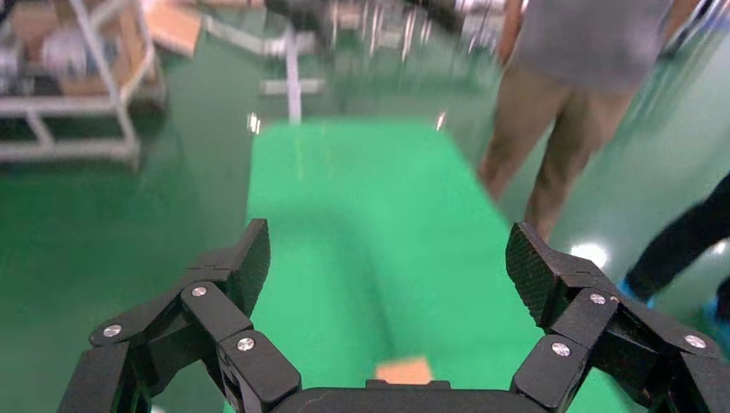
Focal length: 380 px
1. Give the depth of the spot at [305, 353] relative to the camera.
0.618 meters, roughly.
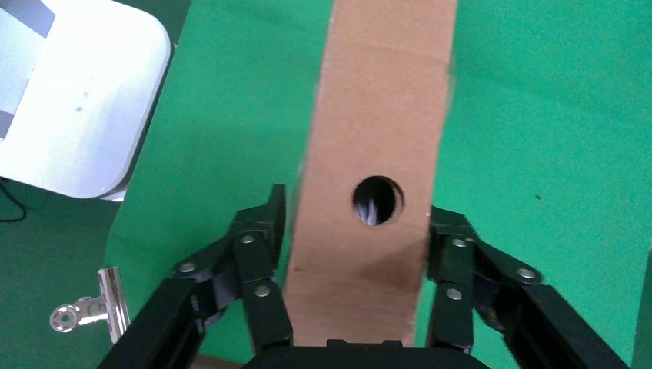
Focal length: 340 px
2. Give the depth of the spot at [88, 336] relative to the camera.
1.034 meters, roughly.
